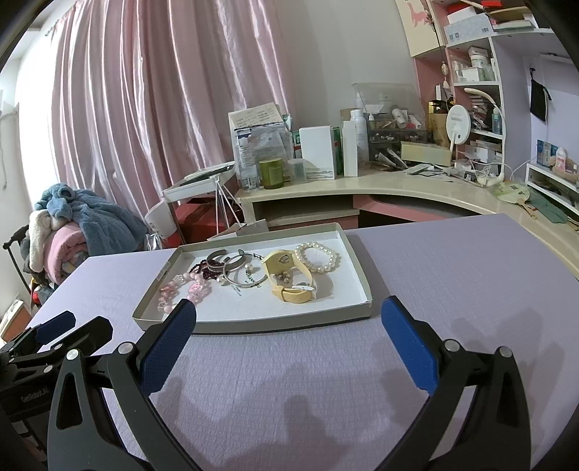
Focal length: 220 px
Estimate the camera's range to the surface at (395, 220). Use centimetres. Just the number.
71
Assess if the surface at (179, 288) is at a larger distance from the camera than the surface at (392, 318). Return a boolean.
True
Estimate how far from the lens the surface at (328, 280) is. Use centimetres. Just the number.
29
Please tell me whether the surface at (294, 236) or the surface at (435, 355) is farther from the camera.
surface at (294, 236)
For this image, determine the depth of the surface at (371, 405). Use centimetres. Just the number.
13
